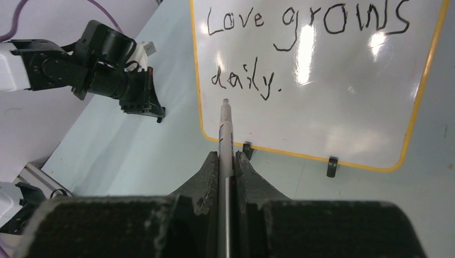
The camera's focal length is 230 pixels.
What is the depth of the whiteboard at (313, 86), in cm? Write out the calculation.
True size: about 34.6 cm
Edge pixels: (197, 86), (424, 86)
Apparent size = 424 - 197 = 227 px
Depth = focal length * true size / apparent size = 230 * 34.6 / 227 = 35.1 cm
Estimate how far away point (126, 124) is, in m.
0.617
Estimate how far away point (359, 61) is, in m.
0.314
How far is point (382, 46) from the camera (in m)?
0.297
